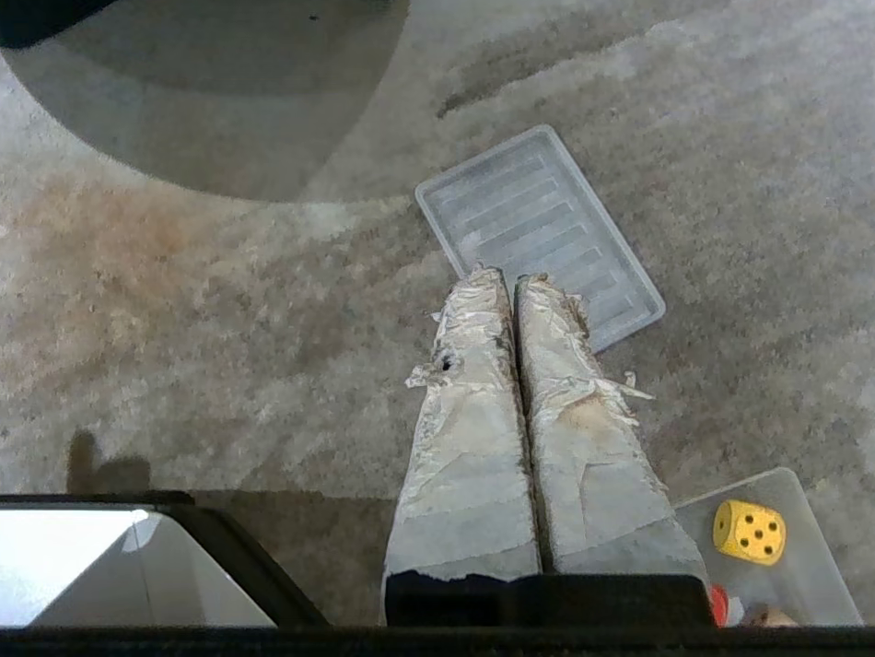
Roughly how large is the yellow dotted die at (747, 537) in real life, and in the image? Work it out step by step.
Real size ≈ 5.2 cm
Opposite edges: (741, 559), (757, 505)
Size in pixels = √((757 − 741)² + (559 − 505)²) = 56 px
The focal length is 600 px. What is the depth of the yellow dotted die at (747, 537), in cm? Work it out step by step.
Depth = focal length × real size / size in pixels = 600 × 5.2 / 56 = 55.7 cm
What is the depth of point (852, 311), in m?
0.650
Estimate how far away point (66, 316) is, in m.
0.705
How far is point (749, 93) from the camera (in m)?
0.723
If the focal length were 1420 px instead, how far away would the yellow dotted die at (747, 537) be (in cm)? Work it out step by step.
Depth = focal length × real size / size in pixels = 1420 × 5.2 / 56 = 131.9 cm
